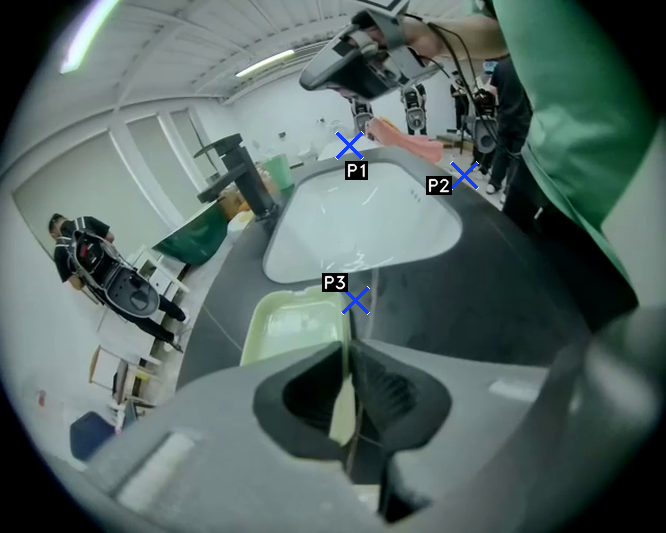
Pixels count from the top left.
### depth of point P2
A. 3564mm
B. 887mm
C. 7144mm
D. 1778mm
D. 1778mm

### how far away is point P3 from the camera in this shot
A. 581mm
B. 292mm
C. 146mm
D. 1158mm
C. 146mm

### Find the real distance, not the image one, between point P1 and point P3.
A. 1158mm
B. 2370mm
B. 2370mm

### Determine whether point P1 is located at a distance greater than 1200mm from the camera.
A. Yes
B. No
A. Yes

